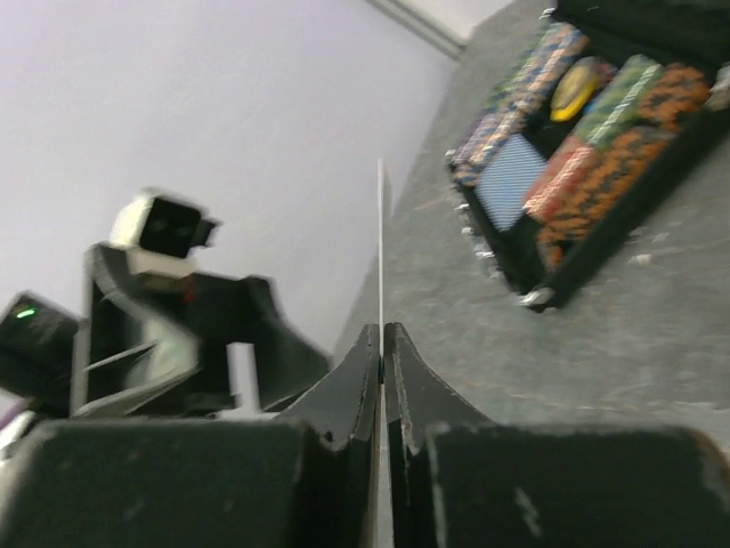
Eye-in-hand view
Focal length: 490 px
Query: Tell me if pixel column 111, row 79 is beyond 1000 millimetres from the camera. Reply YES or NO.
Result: NO.
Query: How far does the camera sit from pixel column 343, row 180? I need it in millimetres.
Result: Its depth is about 859 millimetres.
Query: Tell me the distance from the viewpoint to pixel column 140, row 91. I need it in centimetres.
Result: Somewhere near 74.9 centimetres.
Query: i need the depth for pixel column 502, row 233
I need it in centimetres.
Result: It's roughly 45.0 centimetres from the lens.
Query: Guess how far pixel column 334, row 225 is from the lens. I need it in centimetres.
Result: Depth: 86.4 centimetres.
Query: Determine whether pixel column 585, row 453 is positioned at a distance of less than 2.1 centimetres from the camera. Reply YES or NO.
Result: NO.
